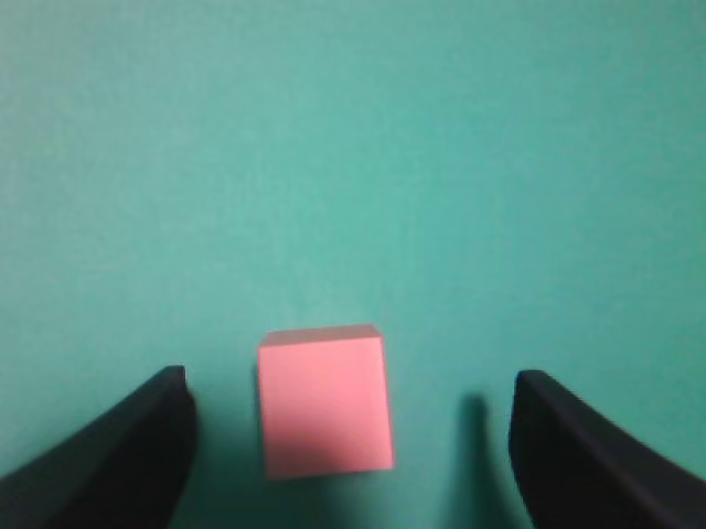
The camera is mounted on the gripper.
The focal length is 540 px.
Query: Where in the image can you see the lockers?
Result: No lockers visible
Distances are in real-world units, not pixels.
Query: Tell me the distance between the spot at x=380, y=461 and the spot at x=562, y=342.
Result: Roughly 0.069 m
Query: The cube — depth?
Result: Roughly 0.125 m
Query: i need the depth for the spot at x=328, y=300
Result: Roughly 0.155 m
